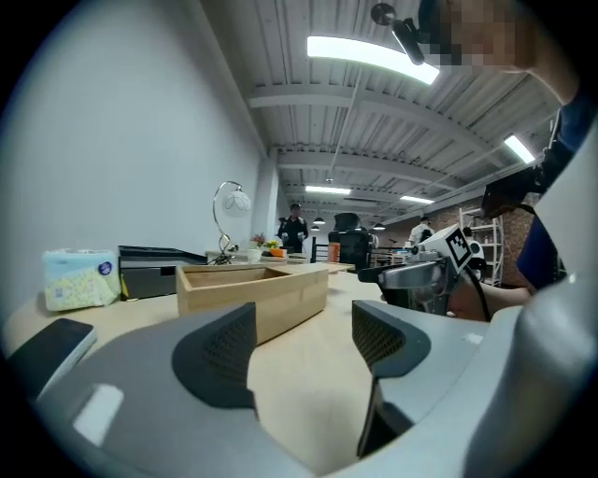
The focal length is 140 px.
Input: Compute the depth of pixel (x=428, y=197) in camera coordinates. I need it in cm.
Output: about 388.7 cm
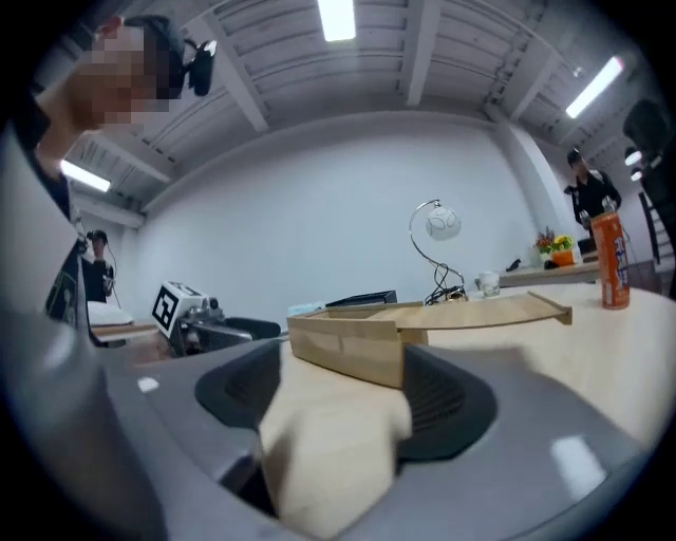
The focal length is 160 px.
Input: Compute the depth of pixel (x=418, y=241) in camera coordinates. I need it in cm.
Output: about 121.7 cm
